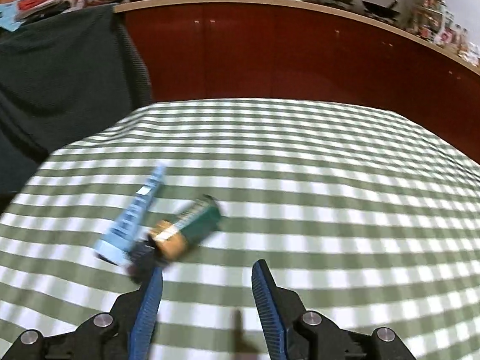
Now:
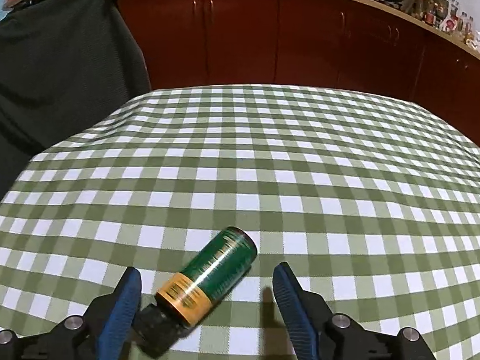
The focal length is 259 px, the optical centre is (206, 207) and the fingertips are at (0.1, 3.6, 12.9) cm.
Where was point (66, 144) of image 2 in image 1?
[71, 151]
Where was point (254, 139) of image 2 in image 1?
[234, 148]
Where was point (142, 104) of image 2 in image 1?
[144, 114]
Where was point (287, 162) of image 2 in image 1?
[260, 171]
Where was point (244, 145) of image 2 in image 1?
[226, 154]
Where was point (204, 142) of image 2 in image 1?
[190, 151]
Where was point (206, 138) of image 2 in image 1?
[193, 148]
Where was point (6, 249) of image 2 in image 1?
[16, 241]
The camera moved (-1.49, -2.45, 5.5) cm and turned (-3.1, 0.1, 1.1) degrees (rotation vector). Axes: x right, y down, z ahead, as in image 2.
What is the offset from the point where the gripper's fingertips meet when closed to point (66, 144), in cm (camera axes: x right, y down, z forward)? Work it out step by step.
Same point in image 1: (71, 151)
Lens distortion: too large to triangulate
Depth ≈ 24.1 cm
Right of the camera ≈ -15.0 cm
Down from the camera ≈ -6.7 cm
From the fingertips = (right, down, depth) - fingertips = (-15.0, -6.7, 24.1) - (0.1, 3.6, 12.9) = (-15.1, -10.3, 11.2) cm
If I closed now, would that point be between the fingertips? no
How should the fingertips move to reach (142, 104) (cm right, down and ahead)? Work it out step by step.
Same point in image 1: (144, 114)
Lens distortion: too large to triangulate
Depth ≈ 31.3 cm
Right of the camera ≈ -8.5 cm
Down from the camera ≈ -13.5 cm
From the fingertips = (right, down, depth) - fingertips = (-8.5, -13.5, 31.3) - (0.1, 3.6, 12.9) = (-8.6, -17.1, 18.4) cm
If I closed now, would that point be between the fingertips? no
